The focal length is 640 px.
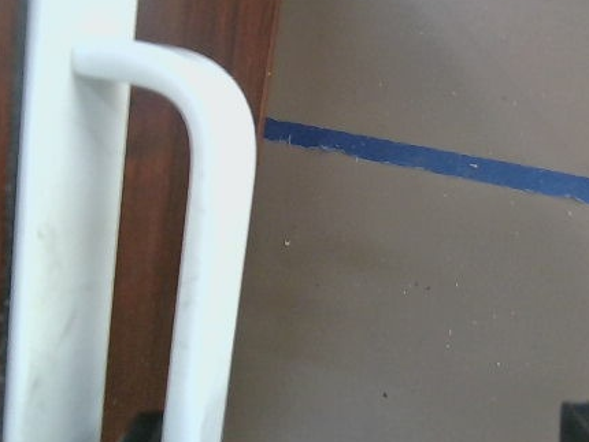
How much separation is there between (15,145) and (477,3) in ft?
0.614

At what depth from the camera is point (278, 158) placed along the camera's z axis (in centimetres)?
27.3

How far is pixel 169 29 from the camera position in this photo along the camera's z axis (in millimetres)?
162

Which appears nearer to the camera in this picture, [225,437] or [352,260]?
[352,260]

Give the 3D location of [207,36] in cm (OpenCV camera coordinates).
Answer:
(-2.6, -5.5, 18.9)

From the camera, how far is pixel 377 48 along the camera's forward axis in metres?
0.253

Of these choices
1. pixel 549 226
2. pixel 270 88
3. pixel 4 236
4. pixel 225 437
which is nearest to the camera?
pixel 4 236

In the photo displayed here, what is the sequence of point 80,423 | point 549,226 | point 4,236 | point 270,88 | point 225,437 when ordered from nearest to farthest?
point 4,236 → point 80,423 → point 549,226 → point 270,88 → point 225,437

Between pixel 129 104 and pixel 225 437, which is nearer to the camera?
pixel 129 104

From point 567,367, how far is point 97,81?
8.39 inches

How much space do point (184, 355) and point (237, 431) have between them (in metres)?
0.200

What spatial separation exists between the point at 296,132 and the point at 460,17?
8.1cm

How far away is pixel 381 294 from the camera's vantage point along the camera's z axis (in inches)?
10.62

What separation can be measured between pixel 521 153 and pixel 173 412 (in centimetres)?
17.7

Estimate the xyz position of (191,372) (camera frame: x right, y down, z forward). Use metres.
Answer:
(-0.018, 0.027, 0.116)

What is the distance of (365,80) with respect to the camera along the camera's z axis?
256 millimetres

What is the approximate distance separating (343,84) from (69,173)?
15.8 centimetres

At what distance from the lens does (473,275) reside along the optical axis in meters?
0.257

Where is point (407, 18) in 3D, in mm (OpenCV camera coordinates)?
(45, -80, 247)

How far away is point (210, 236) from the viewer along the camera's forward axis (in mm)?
110

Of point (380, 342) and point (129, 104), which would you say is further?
point (380, 342)

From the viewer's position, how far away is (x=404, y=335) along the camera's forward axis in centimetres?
27.0

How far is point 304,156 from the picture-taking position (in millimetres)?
269
